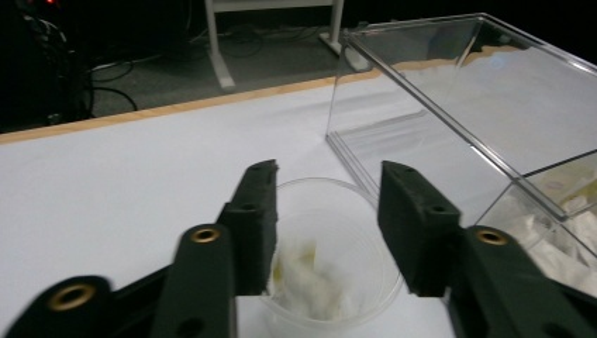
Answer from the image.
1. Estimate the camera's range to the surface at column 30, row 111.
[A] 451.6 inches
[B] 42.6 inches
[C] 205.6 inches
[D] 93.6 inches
B
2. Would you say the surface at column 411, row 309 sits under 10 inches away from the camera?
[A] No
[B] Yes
B
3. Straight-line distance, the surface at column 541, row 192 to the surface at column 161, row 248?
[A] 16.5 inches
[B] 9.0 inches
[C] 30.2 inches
B
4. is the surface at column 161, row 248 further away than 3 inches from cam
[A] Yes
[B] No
A
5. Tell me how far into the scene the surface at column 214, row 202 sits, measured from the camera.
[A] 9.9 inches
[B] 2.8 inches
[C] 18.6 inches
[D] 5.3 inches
A
